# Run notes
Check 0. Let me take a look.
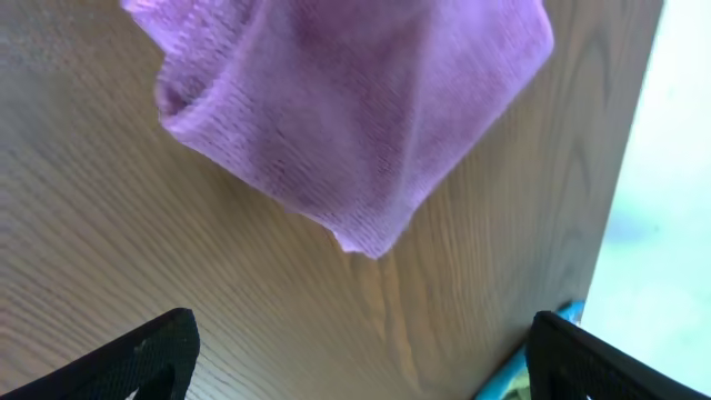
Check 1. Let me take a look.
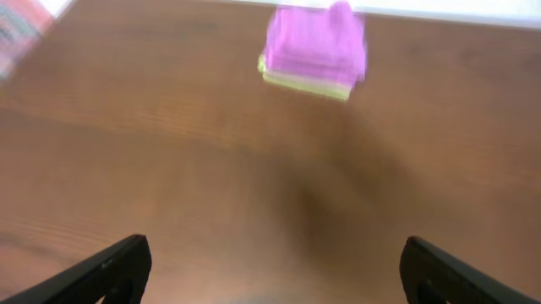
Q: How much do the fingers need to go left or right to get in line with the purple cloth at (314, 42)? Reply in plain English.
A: The lateral offset of the purple cloth at (314, 42) from the gripper fingertips is 0.070 m right.
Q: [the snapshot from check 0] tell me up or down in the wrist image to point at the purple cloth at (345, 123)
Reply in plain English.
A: In the camera picture, the vertical way to aim at the purple cloth at (345, 123) is up.
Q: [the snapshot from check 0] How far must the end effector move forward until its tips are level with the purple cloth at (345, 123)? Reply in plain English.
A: Projected onto the approach axis, the distance from the fingertips to the purple cloth at (345, 123) comes to 0.085 m.
